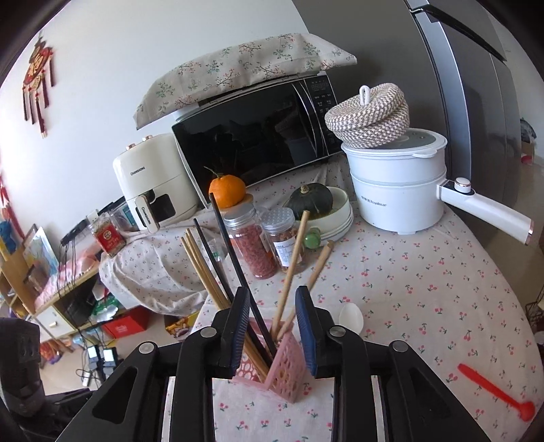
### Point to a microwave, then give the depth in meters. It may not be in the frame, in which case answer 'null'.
(258, 136), 0.500 m

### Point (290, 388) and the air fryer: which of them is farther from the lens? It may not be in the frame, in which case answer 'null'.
air fryer

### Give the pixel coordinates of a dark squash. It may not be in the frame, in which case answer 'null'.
(311, 201)

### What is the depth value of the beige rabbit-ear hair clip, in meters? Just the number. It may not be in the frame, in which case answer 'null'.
null

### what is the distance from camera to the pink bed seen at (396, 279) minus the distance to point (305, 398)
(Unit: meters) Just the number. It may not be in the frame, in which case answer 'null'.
null

